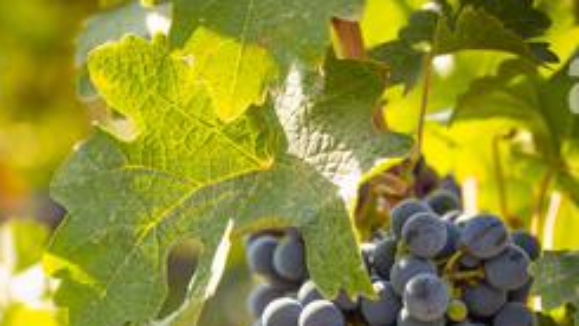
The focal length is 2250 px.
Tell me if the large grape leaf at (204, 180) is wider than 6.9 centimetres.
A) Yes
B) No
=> A) Yes
